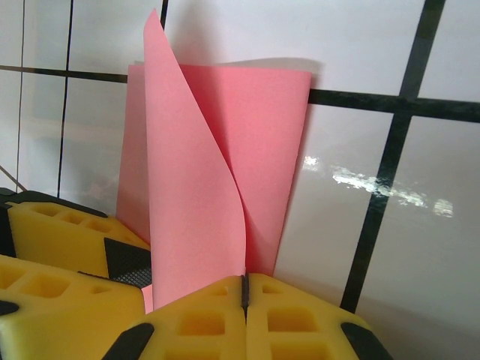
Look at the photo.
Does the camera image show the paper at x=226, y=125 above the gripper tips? Yes.
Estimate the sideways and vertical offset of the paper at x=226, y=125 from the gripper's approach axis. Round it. Move 1 centimetre left and 5 centimetres up.
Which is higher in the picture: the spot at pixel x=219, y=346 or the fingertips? In the picture, the fingertips appear higher than the spot at pixel x=219, y=346.
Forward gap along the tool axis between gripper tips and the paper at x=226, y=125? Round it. 3 centimetres from the fingertips.
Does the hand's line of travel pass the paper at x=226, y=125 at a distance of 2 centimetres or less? no
